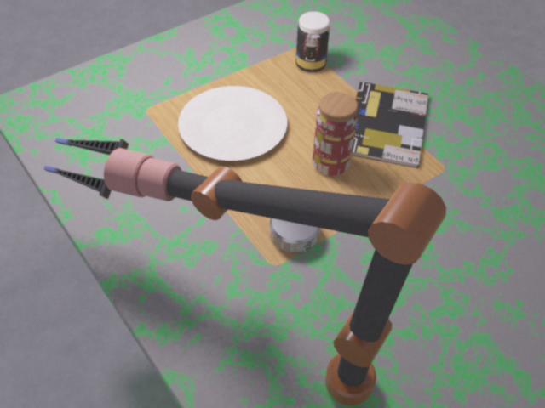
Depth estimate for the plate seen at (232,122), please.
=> about 1175 mm
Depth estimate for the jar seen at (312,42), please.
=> about 1218 mm
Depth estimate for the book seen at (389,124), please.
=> about 1172 mm
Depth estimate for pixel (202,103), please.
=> about 1198 mm
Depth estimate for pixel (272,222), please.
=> about 980 mm
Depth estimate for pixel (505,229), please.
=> about 1025 mm
